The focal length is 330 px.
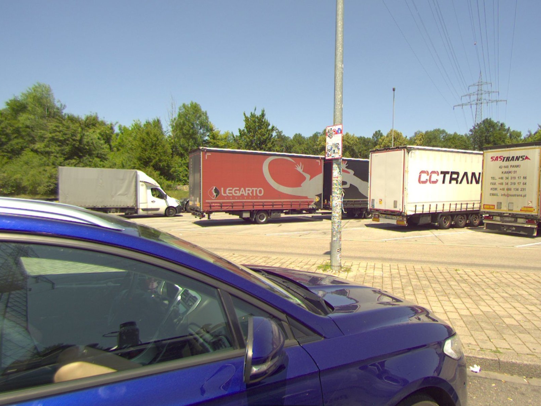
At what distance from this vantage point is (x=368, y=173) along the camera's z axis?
17389mm

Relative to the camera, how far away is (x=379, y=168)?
1673 centimetres

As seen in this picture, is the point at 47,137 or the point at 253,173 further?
the point at 47,137

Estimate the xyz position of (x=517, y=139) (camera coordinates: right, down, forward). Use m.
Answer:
(29.14, -7.17, 37.43)

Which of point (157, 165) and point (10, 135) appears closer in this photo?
point (157, 165)

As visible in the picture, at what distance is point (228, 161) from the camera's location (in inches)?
717

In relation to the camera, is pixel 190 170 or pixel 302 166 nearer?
pixel 190 170

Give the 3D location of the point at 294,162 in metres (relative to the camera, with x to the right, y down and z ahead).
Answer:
(1.46, -2.36, 20.07)

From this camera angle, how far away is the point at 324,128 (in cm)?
663

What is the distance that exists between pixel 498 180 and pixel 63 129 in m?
40.4

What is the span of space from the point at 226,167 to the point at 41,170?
21660 mm

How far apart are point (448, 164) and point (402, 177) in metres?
3.37

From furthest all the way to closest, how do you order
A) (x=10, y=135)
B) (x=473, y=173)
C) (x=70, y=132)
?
(x=10, y=135)
(x=70, y=132)
(x=473, y=173)

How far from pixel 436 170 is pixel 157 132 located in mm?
36608

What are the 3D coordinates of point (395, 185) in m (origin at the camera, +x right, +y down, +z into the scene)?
(6.10, -0.82, 15.84)

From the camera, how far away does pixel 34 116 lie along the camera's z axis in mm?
43928

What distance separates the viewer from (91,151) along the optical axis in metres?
39.8

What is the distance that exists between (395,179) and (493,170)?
14.8 ft

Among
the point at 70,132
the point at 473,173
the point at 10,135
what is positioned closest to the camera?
the point at 473,173

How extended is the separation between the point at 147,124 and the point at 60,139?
9497mm

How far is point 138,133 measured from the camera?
3807 centimetres

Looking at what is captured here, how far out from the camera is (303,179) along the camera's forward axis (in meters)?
20.4

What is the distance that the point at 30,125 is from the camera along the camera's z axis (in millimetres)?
45657
